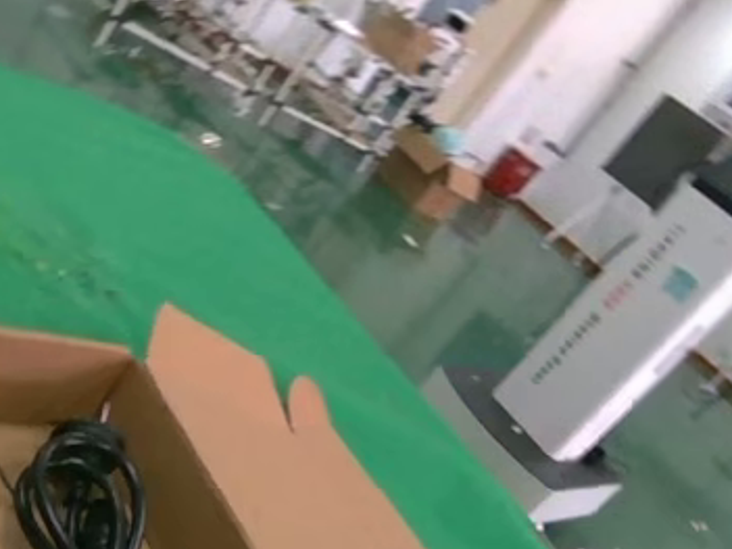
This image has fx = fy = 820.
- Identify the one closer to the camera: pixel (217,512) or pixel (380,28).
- Pixel (217,512).
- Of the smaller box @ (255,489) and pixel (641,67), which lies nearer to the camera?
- The smaller box @ (255,489).
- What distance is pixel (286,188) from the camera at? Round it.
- 4.1 m.
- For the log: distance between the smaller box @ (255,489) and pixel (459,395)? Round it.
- 2.0 m.
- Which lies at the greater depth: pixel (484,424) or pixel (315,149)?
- Pixel (315,149).
